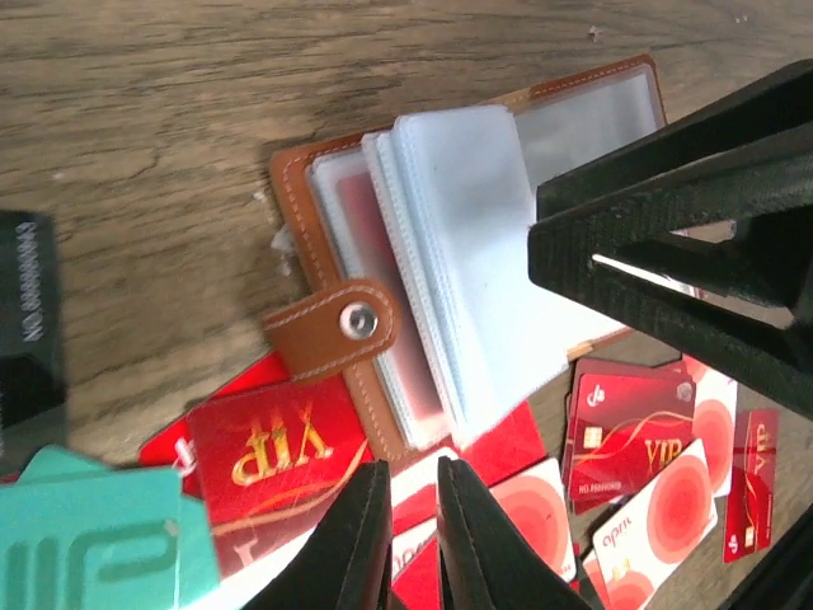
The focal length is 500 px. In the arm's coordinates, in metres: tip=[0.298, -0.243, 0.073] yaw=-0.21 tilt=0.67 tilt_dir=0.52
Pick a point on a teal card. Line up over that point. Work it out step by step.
Teal card: at (55, 463)
Where the gripper would land: (307, 423)
Offset right in the picture ≈ -0.063 m
Offset up in the picture ≈ -0.002 m
Picture right, in the arm's axes = (cos(yaw), sin(yaw)) = (cos(-0.21), sin(-0.21)) = (0.978, -0.208)
Picture up, in the arm's axes = (-sin(yaw), cos(yaw)) = (0.208, 0.978)
Move = offset right × picture right + offset up × picture up = -0.063 × (0.978, -0.208) + (-0.002) × (0.208, 0.978) = (-0.062, 0.011) m
Target = tip + move = (0.298, -0.243) + (-0.062, 0.011) = (0.236, -0.232) m
Distance to move = √((-0.062)² + 0.011²) = 0.063 m
Lined up to begin with (within 0.02 m)? 0.063 ≥ 0.02, so no
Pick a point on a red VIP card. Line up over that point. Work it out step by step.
Red VIP card: at (750, 508)
Where the gripper would land: (307, 423)
Offset right in the picture ≈ 0.270 m
Offset up in the picture ≈ -0.087 m
Picture right, in the arm's axes = (cos(yaw), sin(yaw)) = (cos(-0.21), sin(-0.21)) = (0.978, -0.208)
Picture up, in the arm's axes = (-sin(yaw), cos(yaw)) = (0.208, 0.978)
Move = offset right × picture right + offset up × picture up = 0.270 × (0.978, -0.208) + (-0.087) × (0.208, 0.978) = (0.246, -0.141) m
Target = tip + move = (0.298, -0.243) + (0.246, -0.141) = (0.544, -0.384) m
Distance to move = √(0.246² + (-0.141)²) = 0.284 m
Lined up to begin with (within 0.02 m)? 0.284 ≥ 0.02, so no
